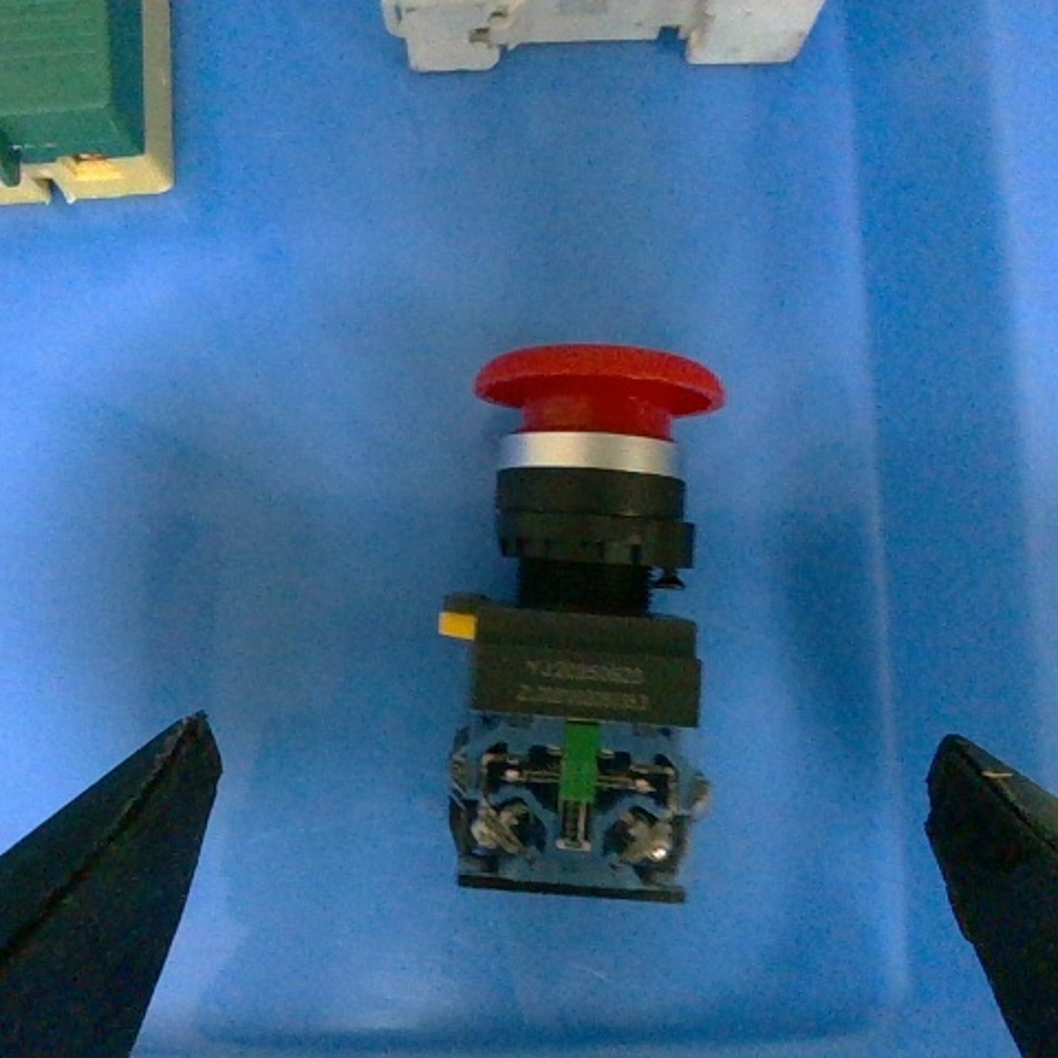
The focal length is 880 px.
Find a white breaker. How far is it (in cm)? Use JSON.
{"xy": [452, 34], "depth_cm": 15.3}
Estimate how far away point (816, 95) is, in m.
0.163
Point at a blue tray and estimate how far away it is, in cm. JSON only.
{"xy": [131, 463], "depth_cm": 15.9}
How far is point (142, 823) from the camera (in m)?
0.082
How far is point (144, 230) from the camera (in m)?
0.163
